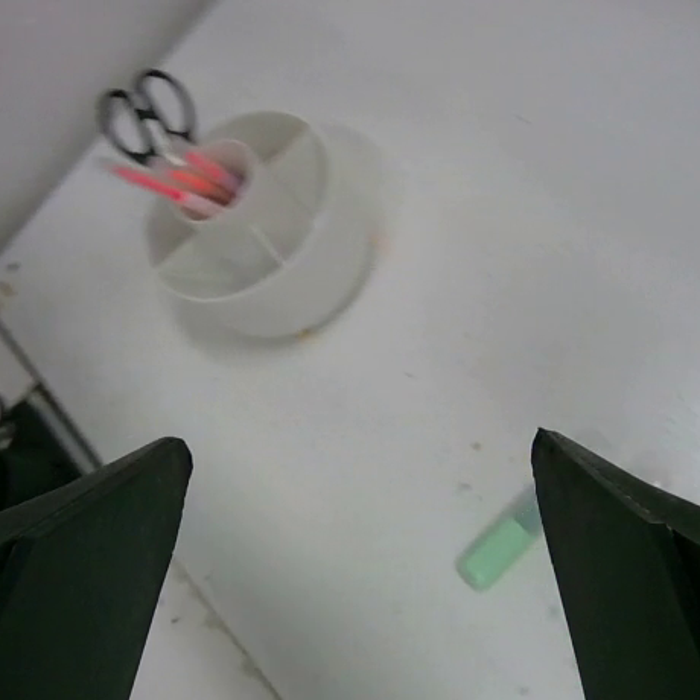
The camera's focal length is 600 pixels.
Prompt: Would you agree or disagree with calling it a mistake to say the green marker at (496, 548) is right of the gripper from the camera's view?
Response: disagree

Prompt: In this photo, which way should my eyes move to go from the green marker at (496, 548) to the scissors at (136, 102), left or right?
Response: left

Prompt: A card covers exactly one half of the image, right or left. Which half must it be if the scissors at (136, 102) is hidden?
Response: left

